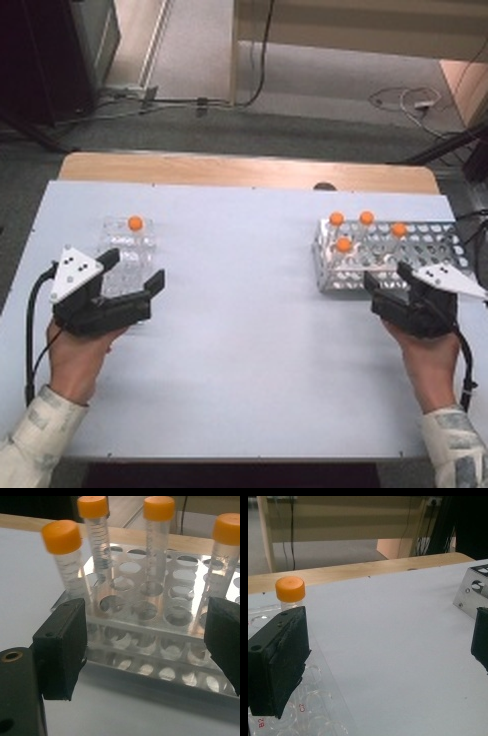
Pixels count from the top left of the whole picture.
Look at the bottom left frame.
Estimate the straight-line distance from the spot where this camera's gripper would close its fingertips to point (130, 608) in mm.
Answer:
41

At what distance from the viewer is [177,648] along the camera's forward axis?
0.149 m

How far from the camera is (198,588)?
162mm

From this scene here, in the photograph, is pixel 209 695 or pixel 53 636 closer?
pixel 53 636

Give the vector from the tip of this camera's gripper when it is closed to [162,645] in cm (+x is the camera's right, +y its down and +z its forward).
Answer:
(1.5, 1.4, 3.9)

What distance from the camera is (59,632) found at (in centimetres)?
7.5

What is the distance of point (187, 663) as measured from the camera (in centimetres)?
14.9

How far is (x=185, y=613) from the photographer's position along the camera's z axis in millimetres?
144

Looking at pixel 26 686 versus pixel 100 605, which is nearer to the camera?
pixel 26 686

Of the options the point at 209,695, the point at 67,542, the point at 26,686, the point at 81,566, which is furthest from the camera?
the point at 209,695

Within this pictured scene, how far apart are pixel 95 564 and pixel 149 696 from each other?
0.121 metres

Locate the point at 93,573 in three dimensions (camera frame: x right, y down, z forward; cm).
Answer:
(-2.2, -3.6, 18.3)

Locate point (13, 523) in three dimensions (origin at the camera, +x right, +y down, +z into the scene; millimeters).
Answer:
(-237, -207, 495)

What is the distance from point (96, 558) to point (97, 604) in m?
0.048

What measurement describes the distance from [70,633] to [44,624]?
10mm

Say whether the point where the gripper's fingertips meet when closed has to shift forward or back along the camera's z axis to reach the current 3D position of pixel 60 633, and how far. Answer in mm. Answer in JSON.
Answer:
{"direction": "back", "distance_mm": 37}

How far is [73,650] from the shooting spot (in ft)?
0.276

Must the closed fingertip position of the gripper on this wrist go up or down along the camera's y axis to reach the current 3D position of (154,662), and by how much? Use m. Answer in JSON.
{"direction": "down", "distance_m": 0.029}

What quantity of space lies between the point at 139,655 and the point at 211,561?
8.0 cm

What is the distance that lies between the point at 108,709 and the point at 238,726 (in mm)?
101

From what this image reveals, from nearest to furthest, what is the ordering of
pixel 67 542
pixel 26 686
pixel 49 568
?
pixel 26 686, pixel 67 542, pixel 49 568

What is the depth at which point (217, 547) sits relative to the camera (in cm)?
12.4

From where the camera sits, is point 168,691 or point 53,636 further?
point 168,691

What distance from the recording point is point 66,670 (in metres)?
0.076

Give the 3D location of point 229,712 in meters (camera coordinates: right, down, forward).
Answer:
(0.087, 0.077, 0.168)

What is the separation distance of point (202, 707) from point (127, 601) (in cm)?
10.6

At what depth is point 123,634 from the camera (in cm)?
15.6
